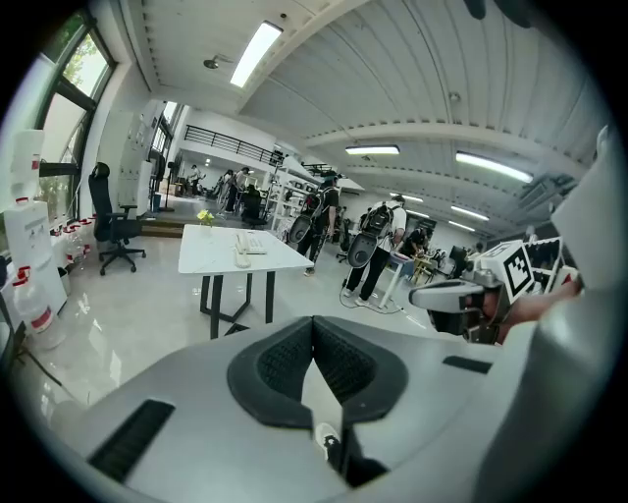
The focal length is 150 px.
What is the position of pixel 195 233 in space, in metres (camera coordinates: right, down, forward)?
(-0.752, -0.098, 0.807)

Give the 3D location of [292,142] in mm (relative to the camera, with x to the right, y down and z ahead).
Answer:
(-548, -2949, 3598)

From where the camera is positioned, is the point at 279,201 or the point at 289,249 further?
the point at 279,201

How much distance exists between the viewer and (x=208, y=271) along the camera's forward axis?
0.507m

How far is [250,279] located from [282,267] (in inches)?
27.84

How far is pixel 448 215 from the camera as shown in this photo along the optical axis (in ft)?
14.515

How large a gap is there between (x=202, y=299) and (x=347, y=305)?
1.705 metres

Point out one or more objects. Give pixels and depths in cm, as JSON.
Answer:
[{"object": "phone", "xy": [244, 246], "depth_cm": 76.3}]

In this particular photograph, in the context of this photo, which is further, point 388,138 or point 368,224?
point 388,138

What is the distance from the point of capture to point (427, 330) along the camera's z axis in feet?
5.624

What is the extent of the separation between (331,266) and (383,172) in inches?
135.23

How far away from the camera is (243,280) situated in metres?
1.743

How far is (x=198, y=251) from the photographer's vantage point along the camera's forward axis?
0.622m

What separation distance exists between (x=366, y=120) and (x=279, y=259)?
300.0 cm

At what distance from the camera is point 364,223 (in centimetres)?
181.9

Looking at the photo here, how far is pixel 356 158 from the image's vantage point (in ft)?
13.207

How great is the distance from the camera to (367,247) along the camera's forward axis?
5.726ft

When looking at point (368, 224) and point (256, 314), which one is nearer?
point (256, 314)
